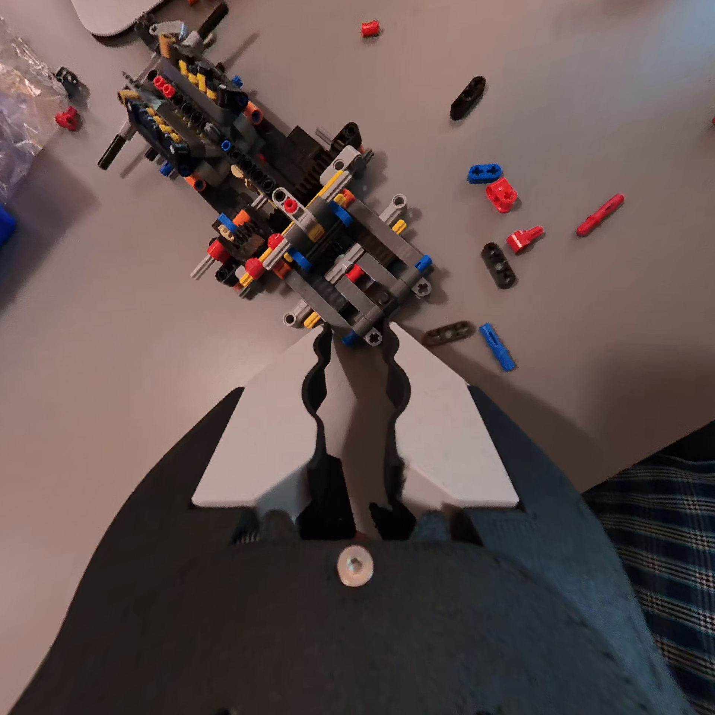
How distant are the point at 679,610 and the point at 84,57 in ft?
1.64

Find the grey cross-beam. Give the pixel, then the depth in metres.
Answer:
(371, 323), 0.145 metres

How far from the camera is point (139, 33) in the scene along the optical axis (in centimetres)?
19.7

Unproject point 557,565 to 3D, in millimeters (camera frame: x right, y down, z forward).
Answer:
(35, 37, 53)

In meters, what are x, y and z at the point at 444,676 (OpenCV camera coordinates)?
(0.011, 0.041, 0.039)

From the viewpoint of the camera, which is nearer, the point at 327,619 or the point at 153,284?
the point at 327,619

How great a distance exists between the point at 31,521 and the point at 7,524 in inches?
0.70

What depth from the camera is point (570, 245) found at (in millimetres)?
143

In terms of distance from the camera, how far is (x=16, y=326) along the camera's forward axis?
19.8 centimetres

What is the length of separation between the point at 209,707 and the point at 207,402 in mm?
148

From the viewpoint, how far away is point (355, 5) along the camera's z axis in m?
0.18

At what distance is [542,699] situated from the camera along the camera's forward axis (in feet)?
0.12

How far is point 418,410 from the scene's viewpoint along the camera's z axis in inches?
3.34

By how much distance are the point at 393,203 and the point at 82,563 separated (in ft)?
0.86

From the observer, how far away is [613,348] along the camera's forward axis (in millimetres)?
135

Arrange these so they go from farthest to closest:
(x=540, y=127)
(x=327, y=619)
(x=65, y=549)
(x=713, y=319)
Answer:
(x=65, y=549) → (x=540, y=127) → (x=713, y=319) → (x=327, y=619)

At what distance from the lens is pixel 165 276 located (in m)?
0.18

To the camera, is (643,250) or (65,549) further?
(65,549)
